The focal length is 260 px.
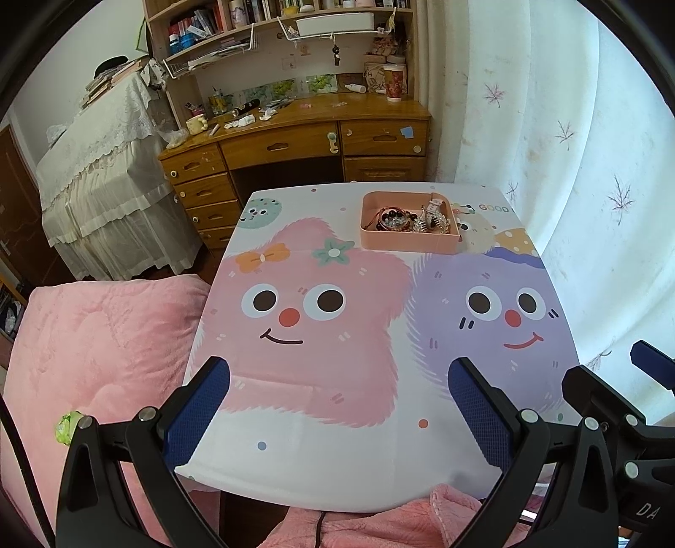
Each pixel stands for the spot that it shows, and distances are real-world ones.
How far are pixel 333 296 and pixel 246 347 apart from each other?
0.161 meters

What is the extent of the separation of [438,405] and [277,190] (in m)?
0.596

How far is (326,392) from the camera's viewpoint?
328 millimetres

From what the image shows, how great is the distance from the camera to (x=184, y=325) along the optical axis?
1.978 feet

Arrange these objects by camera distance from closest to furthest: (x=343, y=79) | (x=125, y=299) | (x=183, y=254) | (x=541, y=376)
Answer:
(x=541, y=376) → (x=125, y=299) → (x=343, y=79) → (x=183, y=254)

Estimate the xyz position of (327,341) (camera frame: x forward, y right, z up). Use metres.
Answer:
(0.372, -0.012, -0.081)

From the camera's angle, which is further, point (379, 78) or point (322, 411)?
point (379, 78)

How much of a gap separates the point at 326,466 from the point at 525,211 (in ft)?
2.038

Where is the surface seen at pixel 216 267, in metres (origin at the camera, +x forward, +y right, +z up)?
(1.403, -0.695, 0.108)

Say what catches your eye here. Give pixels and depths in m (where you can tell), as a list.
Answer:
- white cartoon tablecloth (338, 455): 0.275 m
- shallow rectangular salmon-pink plastic tray (405, 243): 0.441 m
- pink quilted blanket (96, 350)

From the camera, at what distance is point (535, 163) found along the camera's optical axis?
366 millimetres

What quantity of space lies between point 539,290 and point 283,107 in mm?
1183

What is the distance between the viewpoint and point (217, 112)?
1.110m

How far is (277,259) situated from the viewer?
482mm

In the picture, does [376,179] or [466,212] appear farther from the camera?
[376,179]

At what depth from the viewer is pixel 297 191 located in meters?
0.615

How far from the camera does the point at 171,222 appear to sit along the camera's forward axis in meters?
1.165

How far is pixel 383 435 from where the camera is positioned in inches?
11.25
